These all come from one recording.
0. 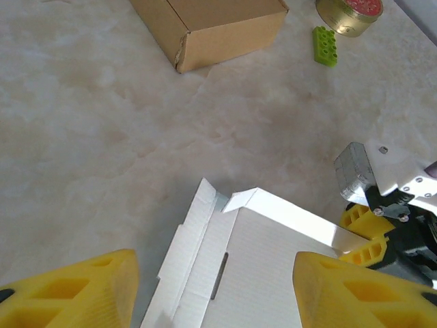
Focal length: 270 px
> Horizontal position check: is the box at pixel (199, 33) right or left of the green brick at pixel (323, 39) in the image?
Left
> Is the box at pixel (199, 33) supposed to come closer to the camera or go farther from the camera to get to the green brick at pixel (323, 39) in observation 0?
Farther
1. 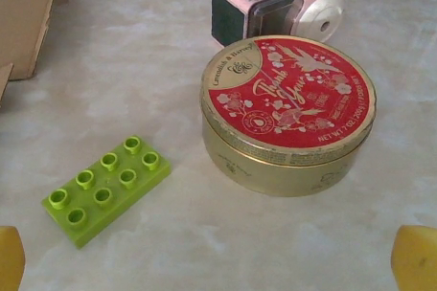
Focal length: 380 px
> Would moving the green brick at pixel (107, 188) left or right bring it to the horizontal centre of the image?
Right
